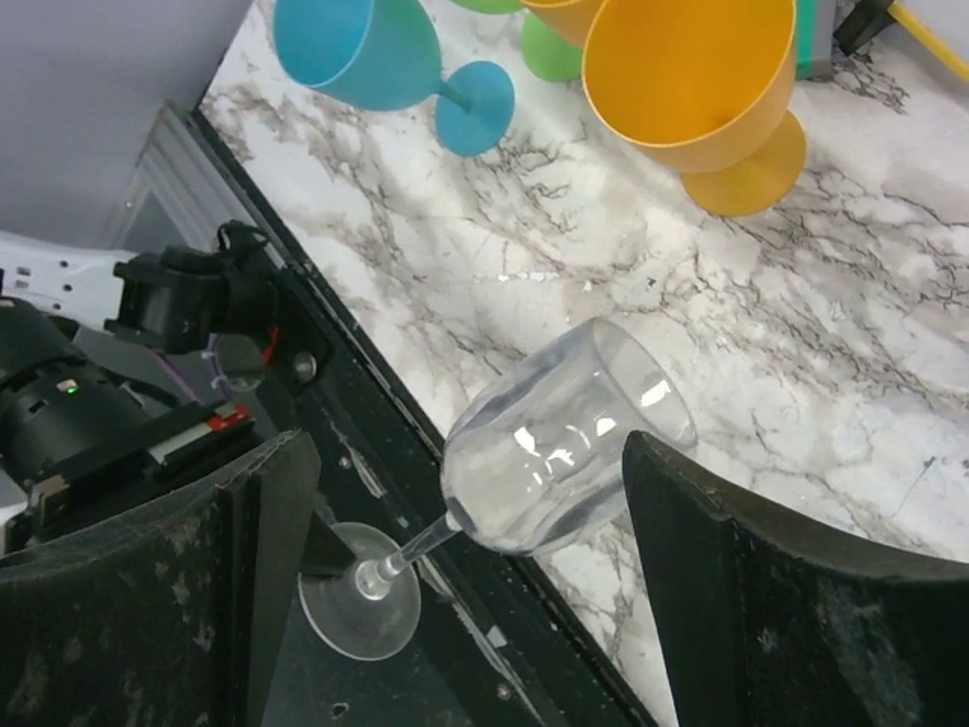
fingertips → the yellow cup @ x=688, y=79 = 0.263 m
